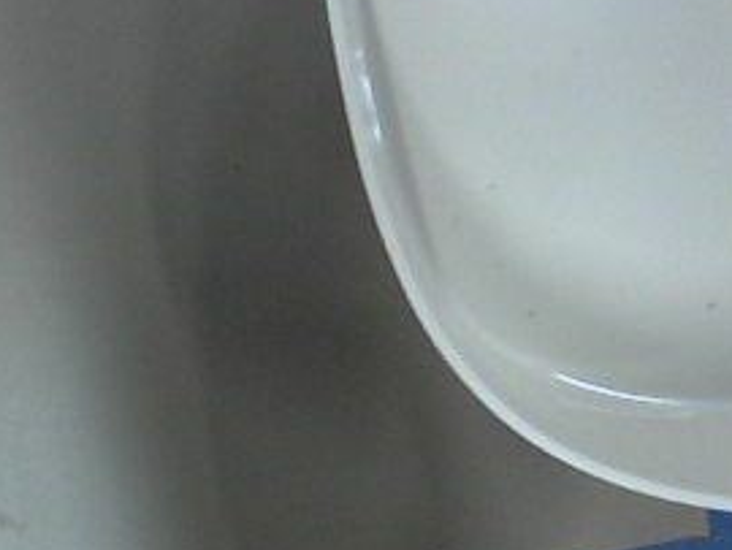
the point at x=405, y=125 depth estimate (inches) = 13.7
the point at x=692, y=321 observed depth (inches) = 14.4
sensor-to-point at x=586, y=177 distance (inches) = 14.2
